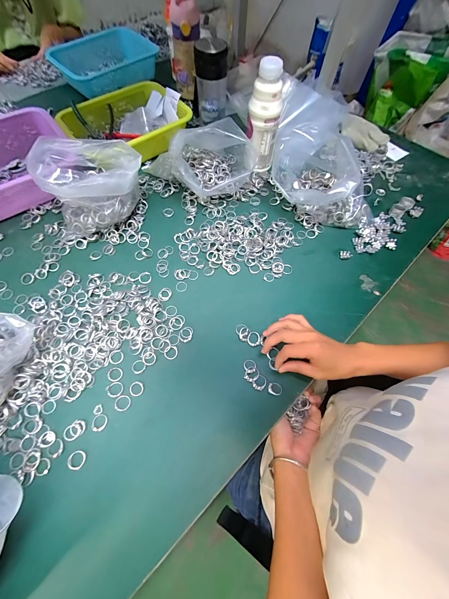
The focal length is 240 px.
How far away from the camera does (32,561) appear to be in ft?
0.928

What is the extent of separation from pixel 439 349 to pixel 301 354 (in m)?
0.197

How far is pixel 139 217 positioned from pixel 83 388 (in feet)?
1.109

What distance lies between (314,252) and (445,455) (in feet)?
1.231

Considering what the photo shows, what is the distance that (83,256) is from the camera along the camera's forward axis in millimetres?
466

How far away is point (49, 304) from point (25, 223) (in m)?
0.209

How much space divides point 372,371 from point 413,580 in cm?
22.6

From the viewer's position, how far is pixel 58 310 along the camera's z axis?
41.2cm

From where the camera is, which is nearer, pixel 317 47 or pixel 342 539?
pixel 342 539

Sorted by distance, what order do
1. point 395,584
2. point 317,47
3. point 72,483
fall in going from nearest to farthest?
point 395,584, point 72,483, point 317,47

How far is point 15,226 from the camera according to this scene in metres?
0.491

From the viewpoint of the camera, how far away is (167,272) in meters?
0.455

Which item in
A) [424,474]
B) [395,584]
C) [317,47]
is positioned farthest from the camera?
[317,47]

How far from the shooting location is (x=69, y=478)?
0.315 metres

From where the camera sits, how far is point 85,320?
404mm

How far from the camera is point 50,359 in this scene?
37.4 centimetres

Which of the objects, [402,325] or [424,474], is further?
[402,325]

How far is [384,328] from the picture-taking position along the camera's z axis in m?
1.158

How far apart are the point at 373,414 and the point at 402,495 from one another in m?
0.074

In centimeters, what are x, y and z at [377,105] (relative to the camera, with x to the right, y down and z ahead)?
(83.9, -106.7, 132.9)

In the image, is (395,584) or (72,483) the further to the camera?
(72,483)

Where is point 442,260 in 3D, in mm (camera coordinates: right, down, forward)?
(1266, -227, 1407)

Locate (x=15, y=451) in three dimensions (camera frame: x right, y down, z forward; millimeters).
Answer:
(-279, 203, 323)
